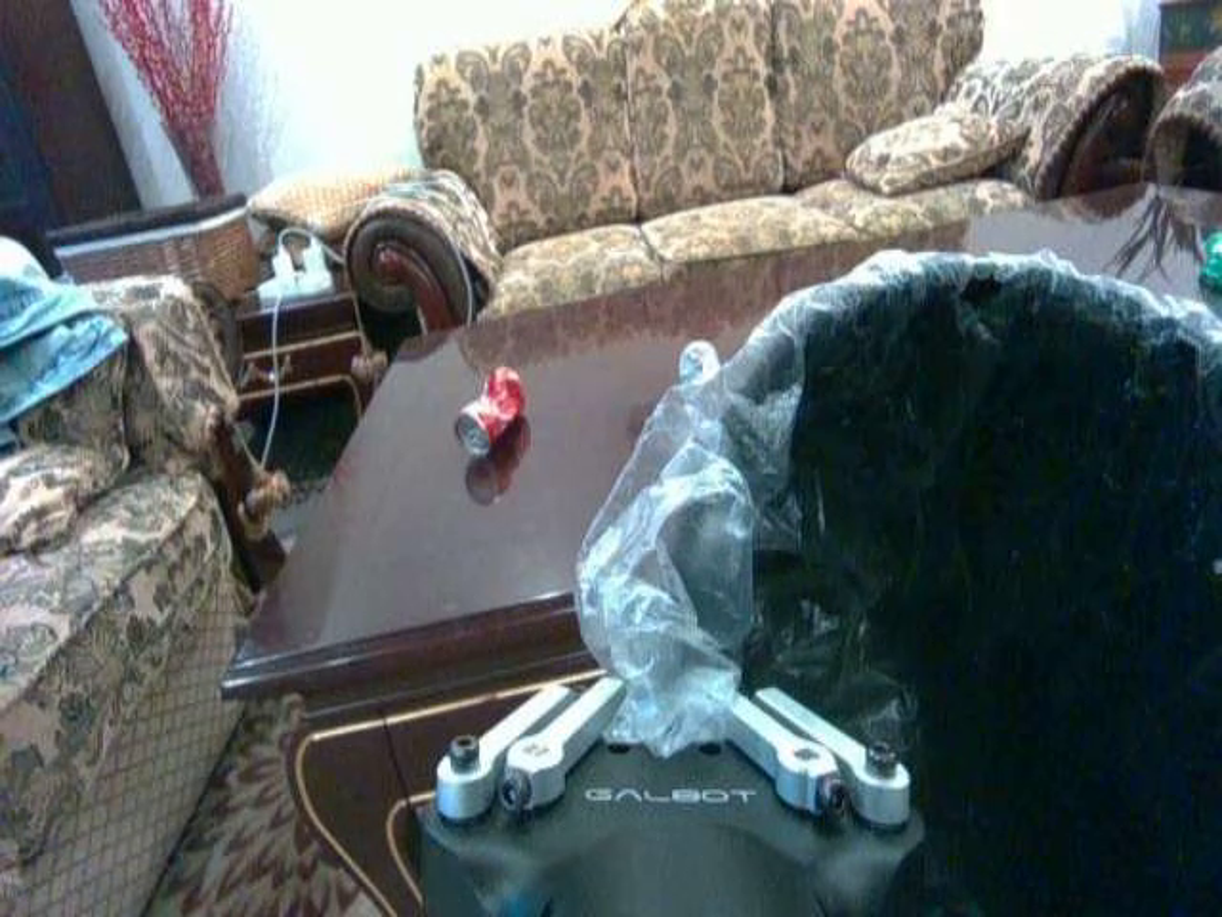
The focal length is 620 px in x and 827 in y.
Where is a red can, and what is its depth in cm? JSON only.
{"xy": [485, 419], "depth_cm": 80.4}
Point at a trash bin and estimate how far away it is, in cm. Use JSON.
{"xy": [930, 516], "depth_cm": 21.3}
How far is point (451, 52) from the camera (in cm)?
204.4
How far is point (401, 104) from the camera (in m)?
2.30
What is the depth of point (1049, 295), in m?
0.19
